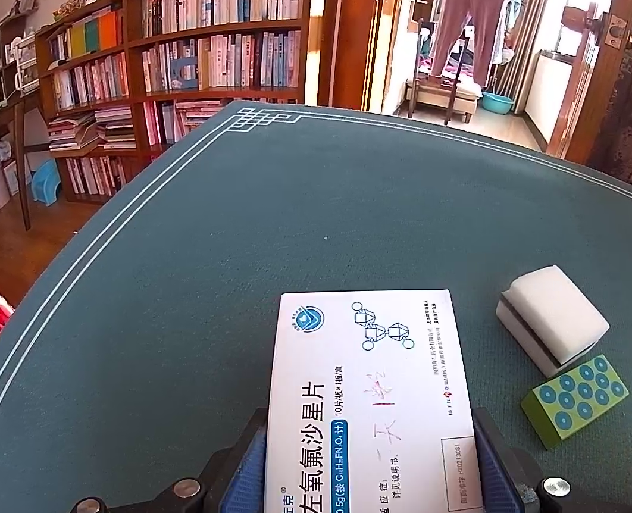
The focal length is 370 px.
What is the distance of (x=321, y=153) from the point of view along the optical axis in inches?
13.41

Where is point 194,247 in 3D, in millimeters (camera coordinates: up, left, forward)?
(8, 83, 241)

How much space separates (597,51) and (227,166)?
568 millimetres

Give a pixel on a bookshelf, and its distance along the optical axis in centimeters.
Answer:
[182, 55], 122.5 centimeters

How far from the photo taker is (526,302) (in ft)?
0.540

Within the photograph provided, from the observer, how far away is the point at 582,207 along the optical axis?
0.291 m

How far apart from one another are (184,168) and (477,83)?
2.504 meters

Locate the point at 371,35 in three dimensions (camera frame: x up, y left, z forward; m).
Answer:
(0.804, -0.161, 1.138)

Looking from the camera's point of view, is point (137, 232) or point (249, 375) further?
point (137, 232)

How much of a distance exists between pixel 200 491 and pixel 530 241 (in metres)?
0.267

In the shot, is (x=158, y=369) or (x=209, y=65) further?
(x=209, y=65)

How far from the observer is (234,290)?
0.211 metres

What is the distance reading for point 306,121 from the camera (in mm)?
406

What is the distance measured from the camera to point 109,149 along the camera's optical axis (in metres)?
1.575

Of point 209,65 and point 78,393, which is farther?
point 209,65

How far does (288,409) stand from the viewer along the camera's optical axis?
10.4 cm

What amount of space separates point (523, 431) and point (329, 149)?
0.292 m

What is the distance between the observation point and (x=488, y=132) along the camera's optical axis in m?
2.871

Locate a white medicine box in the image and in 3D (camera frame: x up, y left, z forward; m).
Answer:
(372,436), at (-0.051, -0.015, 0.095)

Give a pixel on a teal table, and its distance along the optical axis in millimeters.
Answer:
[193,270], 225 millimeters
